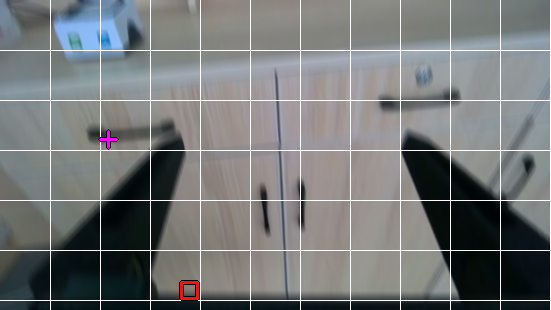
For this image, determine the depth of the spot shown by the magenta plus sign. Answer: around 44.5 cm
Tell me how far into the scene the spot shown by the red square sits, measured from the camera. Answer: around 78.2 cm
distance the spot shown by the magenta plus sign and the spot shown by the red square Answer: around 53.0 cm
